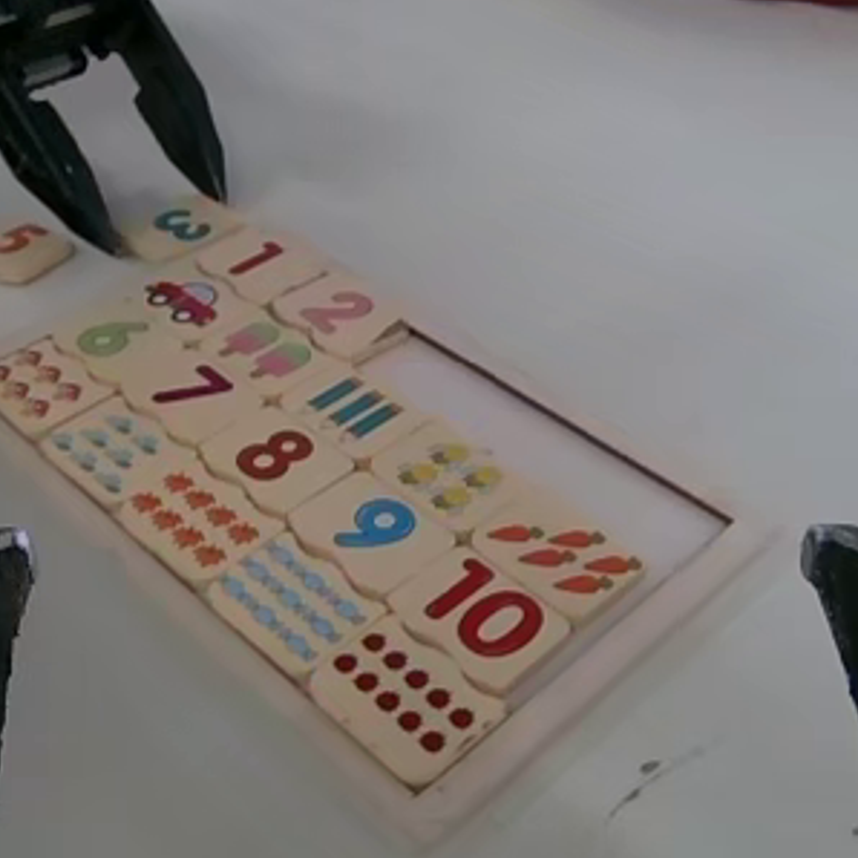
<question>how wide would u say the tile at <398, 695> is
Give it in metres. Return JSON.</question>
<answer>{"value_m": 0.035}</answer>
